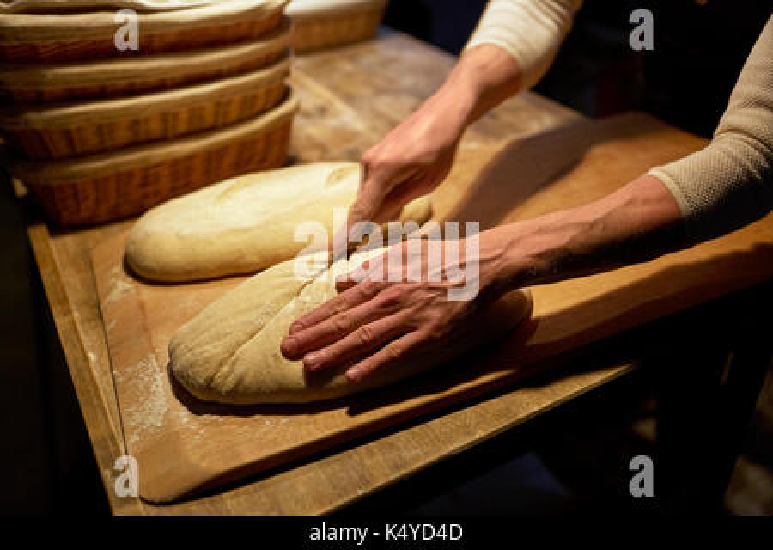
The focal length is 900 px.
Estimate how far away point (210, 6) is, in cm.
91.5
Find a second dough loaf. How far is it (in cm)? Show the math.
Pixel: (246, 220)
Opposite edges: (126, 255), (428, 200)
Size in the image = √((428 - 126)² + (255 - 200)²) = 307 px
True size ≈ 31.2 cm
Depth = focal length · true size / size in the image = 900 · 31.2 / 307 = 91.5 cm
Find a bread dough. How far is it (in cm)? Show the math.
Pixel: (265, 320)
Opposite edges: (169, 351), (529, 310)
Size in the image = √((529 - 169)² + (351 - 310)²) = 362 px
True size ≈ 31.9 cm
Depth = focal length · true size / size in the image = 900 · 31.9 / 362 = 79.3 cm
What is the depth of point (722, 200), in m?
0.765
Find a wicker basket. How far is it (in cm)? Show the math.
Pixel: (157, 171)
Opposite edges: (40, 198), (287, 136)
Size in the image = √((287 - 40)² + (198 - 136)²) = 255 px
True size ≈ 27.9 cm
Depth = focal length · true size / size in the image = 900 · 27.9 / 255 = 98.5 cm
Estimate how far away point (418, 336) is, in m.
0.745
